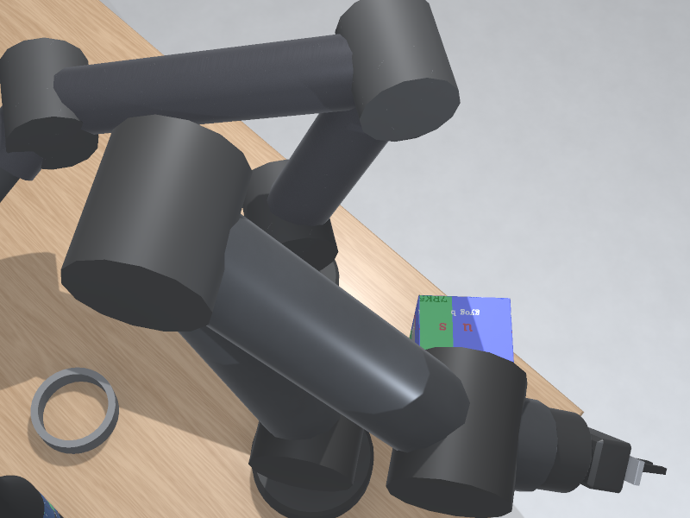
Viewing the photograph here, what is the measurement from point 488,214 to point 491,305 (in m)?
0.997

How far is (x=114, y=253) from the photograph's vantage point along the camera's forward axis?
0.609 metres

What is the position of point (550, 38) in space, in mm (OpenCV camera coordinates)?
(452, -485, 2214)

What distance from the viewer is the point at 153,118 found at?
2.150ft

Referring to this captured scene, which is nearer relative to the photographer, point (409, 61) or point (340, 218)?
point (409, 61)

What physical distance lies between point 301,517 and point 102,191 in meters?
0.531

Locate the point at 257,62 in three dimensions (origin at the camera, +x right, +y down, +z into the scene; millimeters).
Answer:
(-76, -171, 875)

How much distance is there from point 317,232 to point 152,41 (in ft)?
4.300

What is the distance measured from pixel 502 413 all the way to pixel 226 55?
39.2 centimetres

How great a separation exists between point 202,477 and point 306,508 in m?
0.126

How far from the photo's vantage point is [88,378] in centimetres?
112.8

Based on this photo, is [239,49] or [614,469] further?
[239,49]

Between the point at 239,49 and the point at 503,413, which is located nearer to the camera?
the point at 503,413

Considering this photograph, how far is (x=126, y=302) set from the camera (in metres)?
0.660

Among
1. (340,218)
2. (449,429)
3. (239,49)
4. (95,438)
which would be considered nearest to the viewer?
(449,429)

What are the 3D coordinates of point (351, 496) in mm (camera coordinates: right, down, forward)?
(7, 249, 1055)

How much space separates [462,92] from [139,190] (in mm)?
1587

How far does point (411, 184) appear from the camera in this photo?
203.1 cm

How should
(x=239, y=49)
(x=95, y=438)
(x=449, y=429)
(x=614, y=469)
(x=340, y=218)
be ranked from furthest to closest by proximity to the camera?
(x=340, y=218) → (x=95, y=438) → (x=239, y=49) → (x=614, y=469) → (x=449, y=429)

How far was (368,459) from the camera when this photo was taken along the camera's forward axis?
1.074 meters

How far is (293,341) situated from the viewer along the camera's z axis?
0.697 m

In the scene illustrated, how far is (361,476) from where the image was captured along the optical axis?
1.065 metres

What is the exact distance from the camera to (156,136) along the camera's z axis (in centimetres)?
64.9
